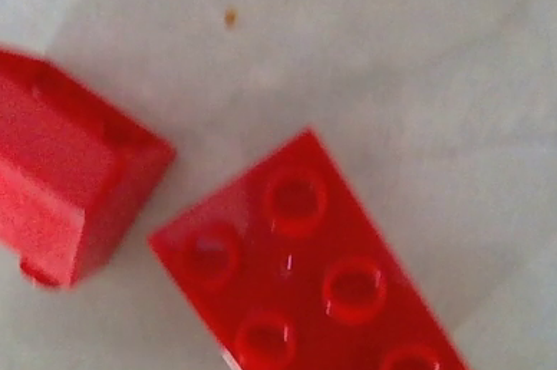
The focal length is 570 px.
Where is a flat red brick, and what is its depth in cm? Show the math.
Location: (310, 297)
Edges: (230, 358), (390, 253)
Size in pixels = sqrt((390 - 230)^2 + (358 - 253)^2) = 191 px
True size: about 2.9 cm
Distance = focal length * true size / size in pixels = 570 * 2.9 / 191 = 8.7 cm
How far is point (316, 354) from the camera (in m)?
0.09
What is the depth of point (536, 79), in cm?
9.6
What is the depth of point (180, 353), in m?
0.11
